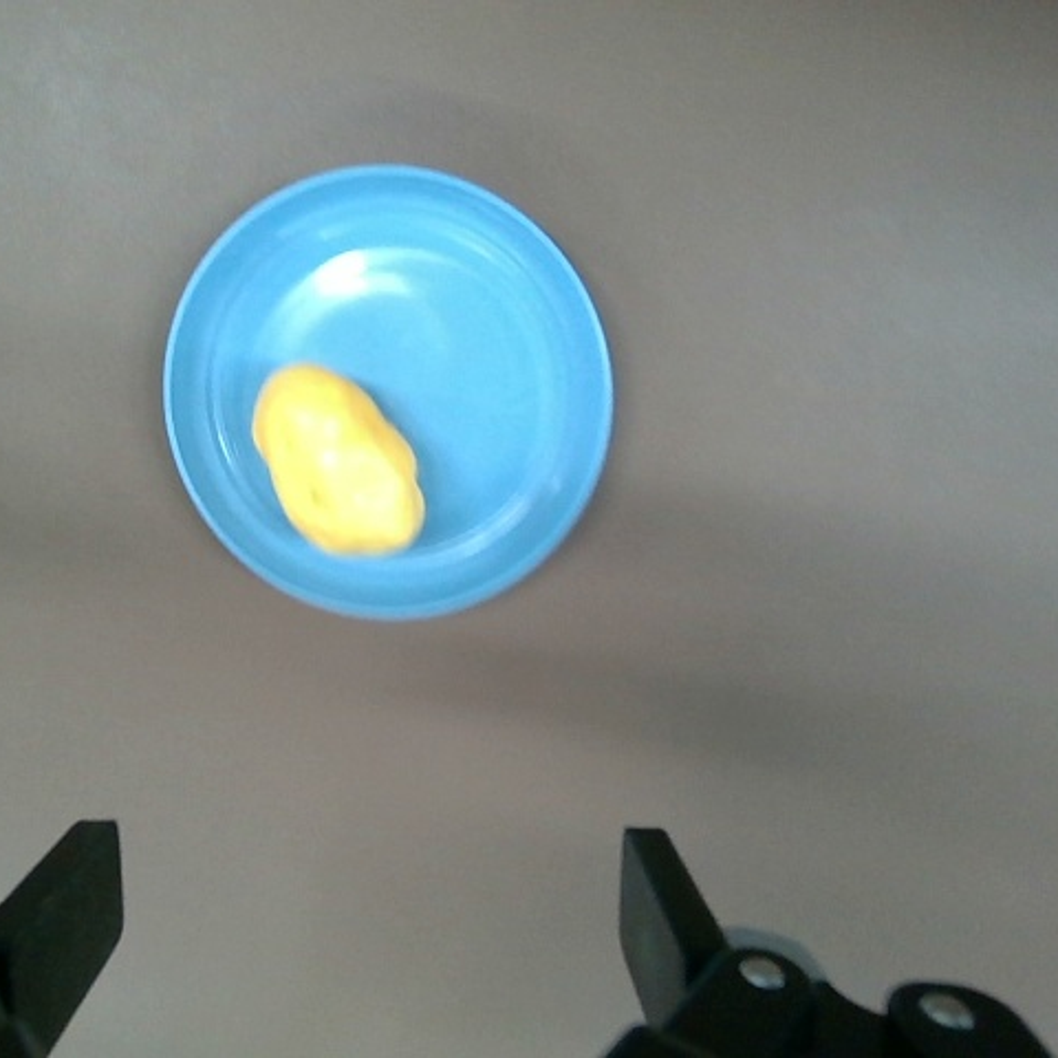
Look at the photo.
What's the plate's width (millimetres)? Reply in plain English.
I'd put it at 200 mm.

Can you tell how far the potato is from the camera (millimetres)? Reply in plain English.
About 356 mm.

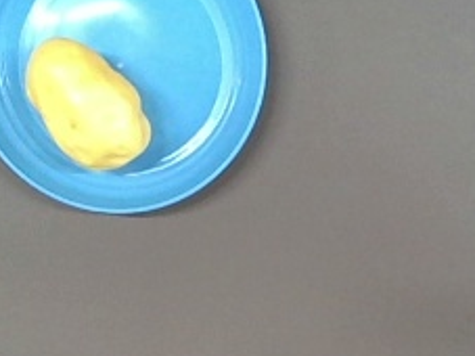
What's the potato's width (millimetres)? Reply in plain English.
I'd put it at 59 mm.

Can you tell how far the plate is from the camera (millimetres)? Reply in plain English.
About 541 mm.

